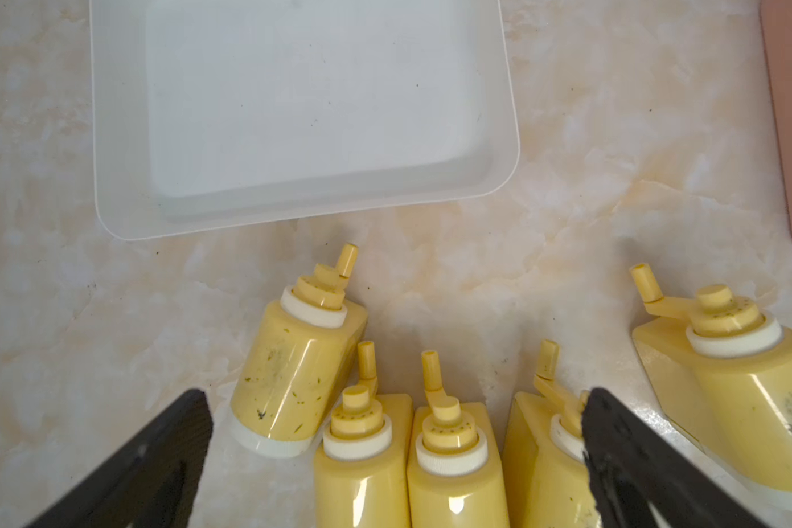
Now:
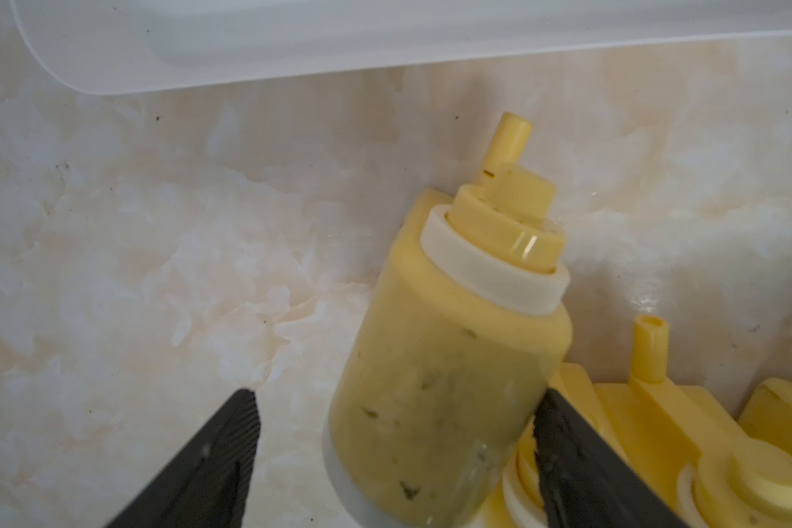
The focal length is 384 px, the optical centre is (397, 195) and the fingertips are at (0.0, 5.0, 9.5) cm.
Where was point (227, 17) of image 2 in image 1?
[204, 196]
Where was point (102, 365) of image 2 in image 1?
[89, 434]
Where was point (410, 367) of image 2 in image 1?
[263, 350]
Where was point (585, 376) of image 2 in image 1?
[408, 399]
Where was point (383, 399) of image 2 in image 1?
[252, 370]
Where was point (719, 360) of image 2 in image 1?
[490, 384]
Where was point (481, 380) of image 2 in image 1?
[292, 352]
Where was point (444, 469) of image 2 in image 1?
[275, 399]
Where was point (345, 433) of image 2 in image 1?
[233, 395]
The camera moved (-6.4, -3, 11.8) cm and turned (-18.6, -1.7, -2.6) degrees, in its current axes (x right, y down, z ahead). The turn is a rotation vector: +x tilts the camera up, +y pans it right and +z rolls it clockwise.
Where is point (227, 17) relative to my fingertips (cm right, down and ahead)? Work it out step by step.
Same point in image 1: (204, 196)
Lens distortion: small, but non-square pixels can throw off triangulation
Depth ~ 15.0 cm
Right of the camera ~ -6.7 cm
Down from the camera ~ -6.5 cm
From the fingertips = (right, down, depth) - fingertips = (-6.7, -6.5, 15.0) - (0.0, 5.0, 9.5) = (-6.7, -11.5, 5.5) cm
Would closing now pinch that exact spot? no
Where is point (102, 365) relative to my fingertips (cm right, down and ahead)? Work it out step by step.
Same point in image 1: (89, 434)
Lens distortion: small, but non-square pixels can throw off triangulation
Depth ~ 20.0 cm
Right of the camera ~ -15.4 cm
Down from the camera ~ 8.3 cm
From the fingertips = (right, down, depth) - fingertips = (-15.4, 8.3, 20.0) - (0.0, 5.0, 9.5) = (-15.4, 3.3, 10.5) cm
Would closing now pinch that exact spot? no
